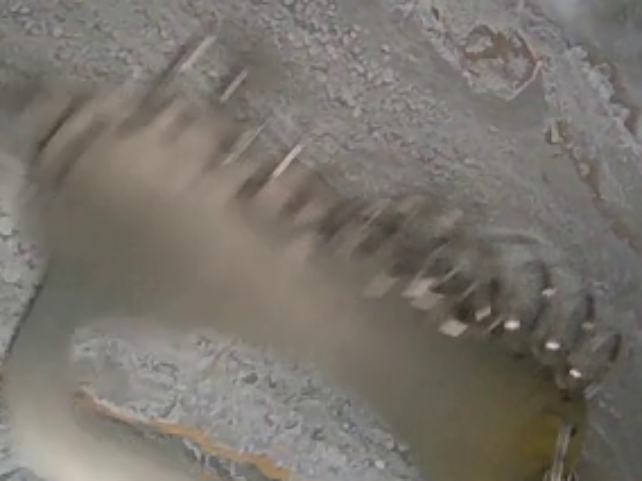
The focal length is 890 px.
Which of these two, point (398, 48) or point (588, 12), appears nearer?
point (398, 48)

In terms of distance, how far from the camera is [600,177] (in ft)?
0.765

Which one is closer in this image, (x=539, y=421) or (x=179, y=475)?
(x=179, y=475)

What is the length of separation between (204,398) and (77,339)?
0.031 meters

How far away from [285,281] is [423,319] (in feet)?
0.124

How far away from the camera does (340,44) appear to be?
0.195 meters

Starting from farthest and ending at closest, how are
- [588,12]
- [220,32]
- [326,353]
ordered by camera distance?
[588,12] → [326,353] → [220,32]

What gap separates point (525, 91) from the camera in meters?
0.219

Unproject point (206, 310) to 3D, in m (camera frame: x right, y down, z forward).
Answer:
(-0.025, 0.015, 0.189)

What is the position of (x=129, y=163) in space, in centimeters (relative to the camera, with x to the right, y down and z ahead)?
(-3.9, -1.6, 17.7)

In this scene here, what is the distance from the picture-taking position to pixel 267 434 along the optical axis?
0.199 meters

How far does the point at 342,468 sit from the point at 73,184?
0.092 m

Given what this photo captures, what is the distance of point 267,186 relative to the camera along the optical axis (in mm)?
192

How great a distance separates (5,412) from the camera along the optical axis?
0.563 feet

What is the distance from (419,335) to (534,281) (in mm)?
35

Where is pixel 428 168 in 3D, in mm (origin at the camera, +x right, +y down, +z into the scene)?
(24, -17, 209)

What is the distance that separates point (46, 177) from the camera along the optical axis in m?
0.170

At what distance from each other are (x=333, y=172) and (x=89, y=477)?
0.275 ft

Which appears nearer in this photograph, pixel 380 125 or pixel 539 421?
pixel 380 125

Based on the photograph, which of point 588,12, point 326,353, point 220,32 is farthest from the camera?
point 588,12

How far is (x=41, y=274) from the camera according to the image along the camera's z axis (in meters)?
0.172

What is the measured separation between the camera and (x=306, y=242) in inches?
7.77
